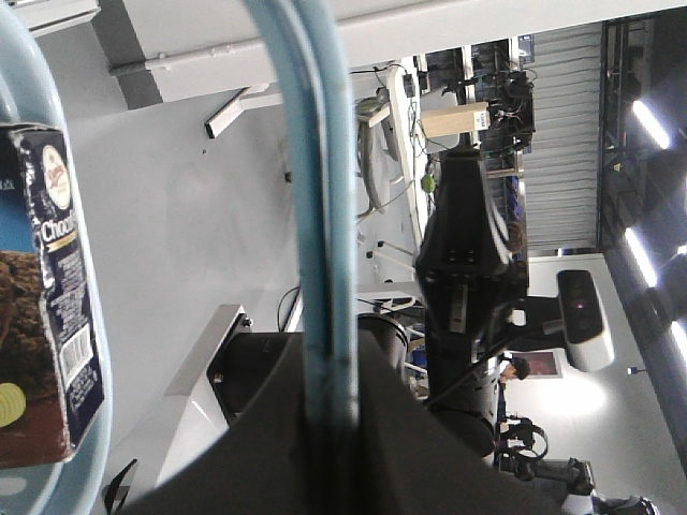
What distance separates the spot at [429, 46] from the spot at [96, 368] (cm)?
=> About 124.6 cm, straight-line.
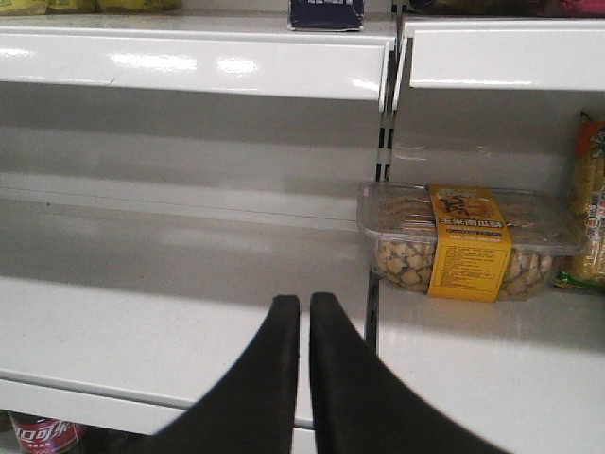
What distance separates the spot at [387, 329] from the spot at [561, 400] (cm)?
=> About 16.4 cm, straight-line.
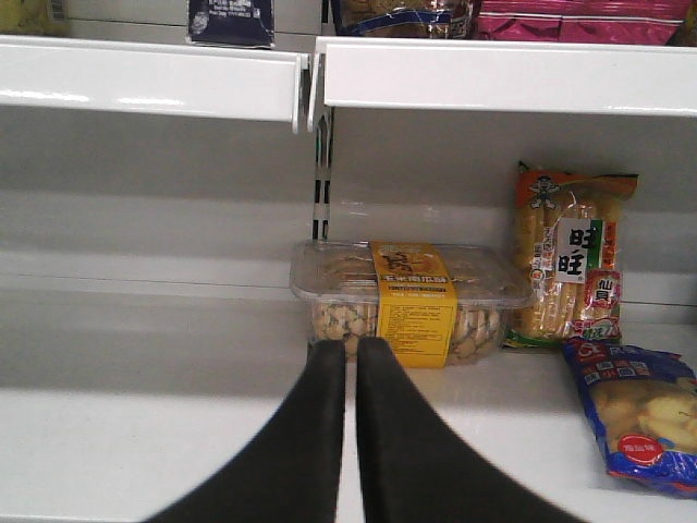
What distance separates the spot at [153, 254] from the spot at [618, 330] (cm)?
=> About 54.2 cm, straight-line.
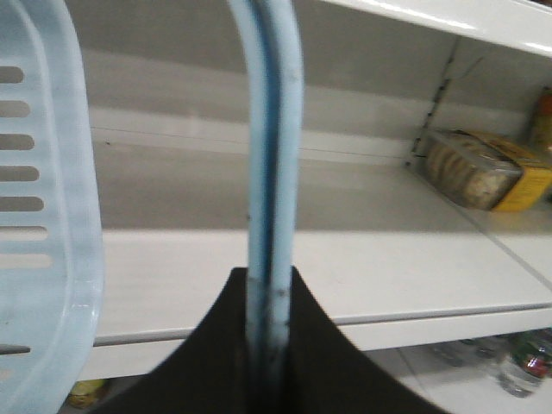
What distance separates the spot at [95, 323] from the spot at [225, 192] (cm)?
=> About 31.8 cm, straight-line.
